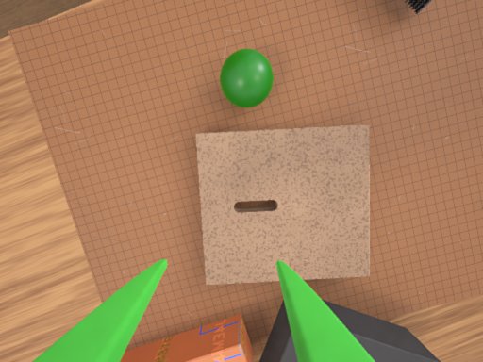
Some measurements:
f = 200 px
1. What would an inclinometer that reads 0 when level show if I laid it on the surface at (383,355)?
0 deg
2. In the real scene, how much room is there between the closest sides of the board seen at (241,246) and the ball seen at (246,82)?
0.7 inches
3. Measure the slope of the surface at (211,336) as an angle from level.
90 deg
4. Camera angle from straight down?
5 deg
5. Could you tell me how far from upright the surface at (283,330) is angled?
0 deg
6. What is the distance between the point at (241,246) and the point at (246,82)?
4.9 inches
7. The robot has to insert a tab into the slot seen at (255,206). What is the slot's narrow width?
0.4 inches
